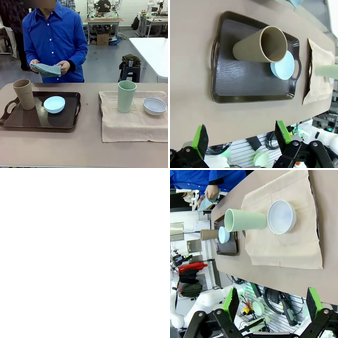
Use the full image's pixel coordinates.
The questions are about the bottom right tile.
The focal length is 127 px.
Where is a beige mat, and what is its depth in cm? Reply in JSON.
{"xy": [297, 250], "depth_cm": 41.7}
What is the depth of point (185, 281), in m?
3.572
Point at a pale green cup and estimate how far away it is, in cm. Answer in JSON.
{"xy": [245, 219], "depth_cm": 44.4}
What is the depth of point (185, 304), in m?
3.612
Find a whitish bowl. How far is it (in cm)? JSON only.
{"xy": [281, 216], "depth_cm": 45.1}
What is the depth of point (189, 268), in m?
3.572
